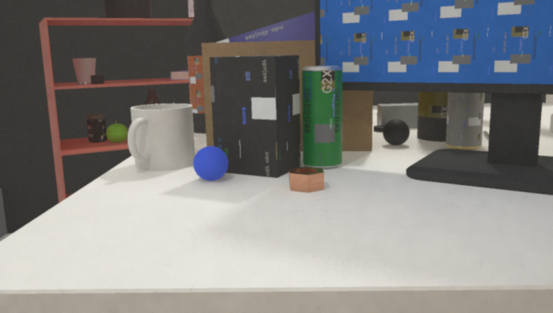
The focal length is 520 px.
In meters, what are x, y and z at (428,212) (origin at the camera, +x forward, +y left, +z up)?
(0.497, -0.146, -0.054)

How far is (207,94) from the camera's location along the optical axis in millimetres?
807

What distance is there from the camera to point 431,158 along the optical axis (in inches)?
27.26

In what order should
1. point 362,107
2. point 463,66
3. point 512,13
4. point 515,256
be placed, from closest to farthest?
point 515,256
point 512,13
point 463,66
point 362,107

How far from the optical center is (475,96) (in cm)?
77.4

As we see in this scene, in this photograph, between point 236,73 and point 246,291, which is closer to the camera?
point 246,291

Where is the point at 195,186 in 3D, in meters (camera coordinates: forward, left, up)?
(0.612, 0.095, -0.036)

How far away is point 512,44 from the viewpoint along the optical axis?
0.61 metres

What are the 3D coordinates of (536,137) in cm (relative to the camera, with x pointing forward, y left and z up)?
(62.2, -31.2, 2.2)

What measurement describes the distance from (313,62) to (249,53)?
9.8 centimetres

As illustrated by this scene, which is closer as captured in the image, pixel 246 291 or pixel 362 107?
pixel 246 291

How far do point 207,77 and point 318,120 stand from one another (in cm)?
22.3

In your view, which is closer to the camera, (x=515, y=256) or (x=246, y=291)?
(x=246, y=291)

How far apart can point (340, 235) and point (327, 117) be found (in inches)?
10.10

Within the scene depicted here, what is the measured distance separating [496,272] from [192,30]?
77.2 cm

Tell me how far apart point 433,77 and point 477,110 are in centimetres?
15.6

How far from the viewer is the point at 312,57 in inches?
30.75

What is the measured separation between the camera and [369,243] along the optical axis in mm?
420

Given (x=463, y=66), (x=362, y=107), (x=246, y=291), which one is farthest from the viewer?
(x=362, y=107)

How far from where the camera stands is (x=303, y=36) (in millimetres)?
830

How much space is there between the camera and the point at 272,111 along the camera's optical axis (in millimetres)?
629

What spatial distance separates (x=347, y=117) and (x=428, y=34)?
0.616 ft

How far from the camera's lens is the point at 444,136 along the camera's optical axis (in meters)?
0.86
